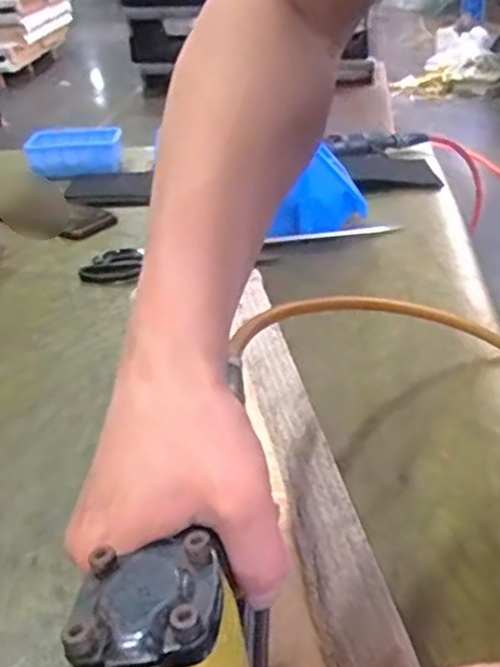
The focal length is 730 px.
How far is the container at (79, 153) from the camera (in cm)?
111.9
